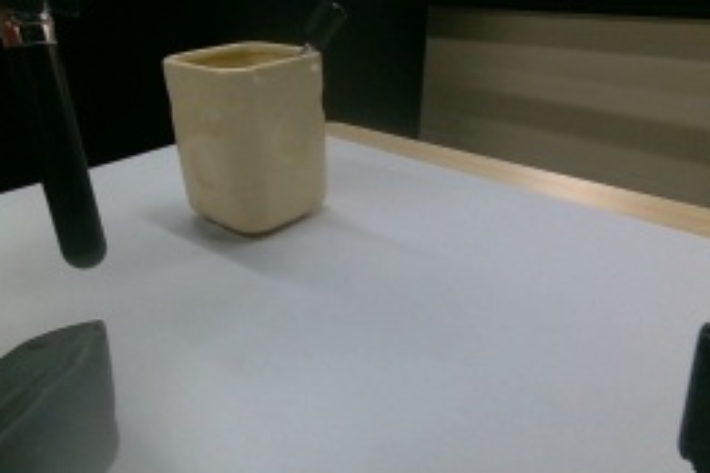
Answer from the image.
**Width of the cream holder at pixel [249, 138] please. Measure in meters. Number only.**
0.094

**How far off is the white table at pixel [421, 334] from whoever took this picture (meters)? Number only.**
0.295

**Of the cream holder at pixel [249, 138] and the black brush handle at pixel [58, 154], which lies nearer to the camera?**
black brush handle

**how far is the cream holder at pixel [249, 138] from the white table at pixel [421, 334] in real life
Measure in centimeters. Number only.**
16.3

